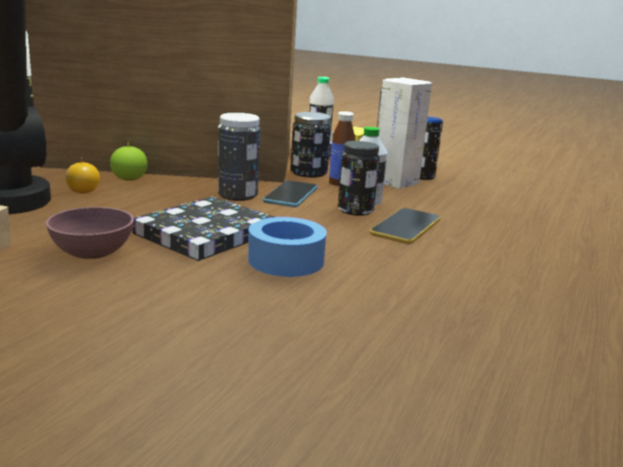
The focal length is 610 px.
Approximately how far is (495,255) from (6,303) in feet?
2.300

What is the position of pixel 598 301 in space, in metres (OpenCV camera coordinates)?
(0.387, 0.092, 0.838)

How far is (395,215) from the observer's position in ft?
3.615

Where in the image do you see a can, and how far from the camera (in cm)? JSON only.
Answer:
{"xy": [431, 148], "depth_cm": 134.6}

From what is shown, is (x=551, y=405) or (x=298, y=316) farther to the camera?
(x=298, y=316)

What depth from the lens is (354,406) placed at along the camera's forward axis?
583mm

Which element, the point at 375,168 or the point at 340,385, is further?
the point at 375,168

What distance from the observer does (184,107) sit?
1230 millimetres

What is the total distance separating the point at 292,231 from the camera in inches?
36.28

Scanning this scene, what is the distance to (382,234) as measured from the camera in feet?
3.313

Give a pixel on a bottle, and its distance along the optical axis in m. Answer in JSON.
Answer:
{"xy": [338, 140], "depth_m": 1.254}

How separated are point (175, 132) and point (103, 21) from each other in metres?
0.247

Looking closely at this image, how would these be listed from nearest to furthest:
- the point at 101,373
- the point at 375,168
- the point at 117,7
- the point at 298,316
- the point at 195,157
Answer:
the point at 101,373
the point at 298,316
the point at 375,168
the point at 117,7
the point at 195,157

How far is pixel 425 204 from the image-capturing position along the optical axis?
1.205 metres

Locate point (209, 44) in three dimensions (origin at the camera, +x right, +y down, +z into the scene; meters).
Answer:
(-0.197, -0.366, 1.188)

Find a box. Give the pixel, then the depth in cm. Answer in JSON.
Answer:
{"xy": [403, 129], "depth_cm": 125.5}

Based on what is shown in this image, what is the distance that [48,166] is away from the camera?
4.180ft

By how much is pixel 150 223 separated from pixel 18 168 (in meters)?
0.273

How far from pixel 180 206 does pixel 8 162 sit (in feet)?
0.945

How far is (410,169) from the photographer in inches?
51.20
